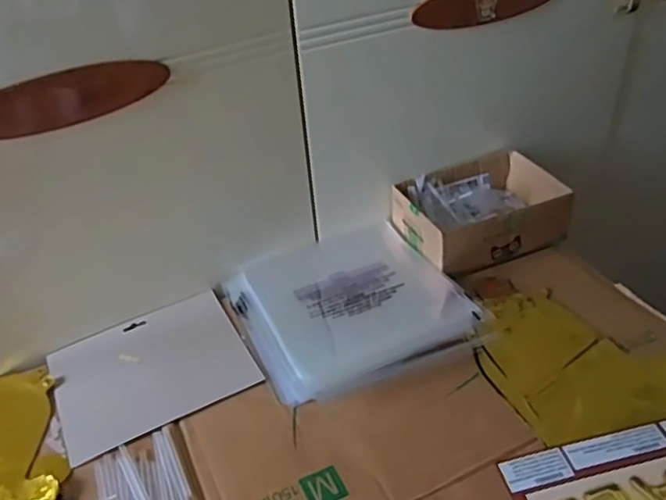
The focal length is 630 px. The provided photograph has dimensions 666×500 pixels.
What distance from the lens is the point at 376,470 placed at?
1.817ft

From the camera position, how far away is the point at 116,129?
68.0cm

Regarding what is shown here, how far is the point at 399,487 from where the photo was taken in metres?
0.54

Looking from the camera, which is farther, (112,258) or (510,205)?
(510,205)

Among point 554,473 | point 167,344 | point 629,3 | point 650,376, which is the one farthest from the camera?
point 629,3

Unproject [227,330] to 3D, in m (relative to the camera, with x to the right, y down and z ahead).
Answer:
(-0.119, 0.091, 0.702)

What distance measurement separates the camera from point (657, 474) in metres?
0.54

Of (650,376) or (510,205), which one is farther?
(510,205)

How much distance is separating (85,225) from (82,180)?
0.05m

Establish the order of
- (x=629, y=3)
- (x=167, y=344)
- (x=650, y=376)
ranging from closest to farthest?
(x=650, y=376), (x=167, y=344), (x=629, y=3)

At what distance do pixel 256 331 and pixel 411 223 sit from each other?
0.759ft

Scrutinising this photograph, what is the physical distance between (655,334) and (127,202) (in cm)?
59.7

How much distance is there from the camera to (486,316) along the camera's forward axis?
672mm

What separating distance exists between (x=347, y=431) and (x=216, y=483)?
127mm

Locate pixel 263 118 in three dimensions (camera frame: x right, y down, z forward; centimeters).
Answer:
(-8.0, -15.1, 71.6)

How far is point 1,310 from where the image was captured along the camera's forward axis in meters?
0.67

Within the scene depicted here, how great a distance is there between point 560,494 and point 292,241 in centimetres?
41.4

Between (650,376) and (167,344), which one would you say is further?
(167,344)

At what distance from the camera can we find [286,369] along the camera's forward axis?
0.65 m

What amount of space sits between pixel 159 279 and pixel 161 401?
17.3 centimetres

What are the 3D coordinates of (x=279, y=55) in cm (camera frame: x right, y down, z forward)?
(-5.9, -21.4, 68.6)

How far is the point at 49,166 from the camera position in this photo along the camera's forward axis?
0.66 meters

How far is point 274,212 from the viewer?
759 mm
